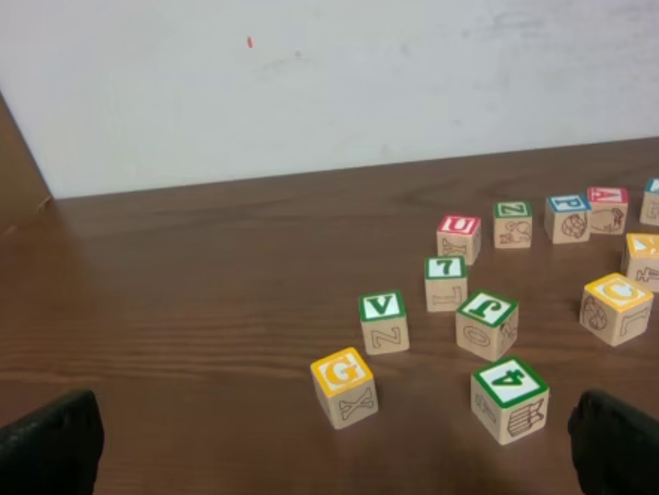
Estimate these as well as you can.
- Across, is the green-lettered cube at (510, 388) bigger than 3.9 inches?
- no
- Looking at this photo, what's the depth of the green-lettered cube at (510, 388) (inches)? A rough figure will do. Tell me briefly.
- Maybe 10 inches.
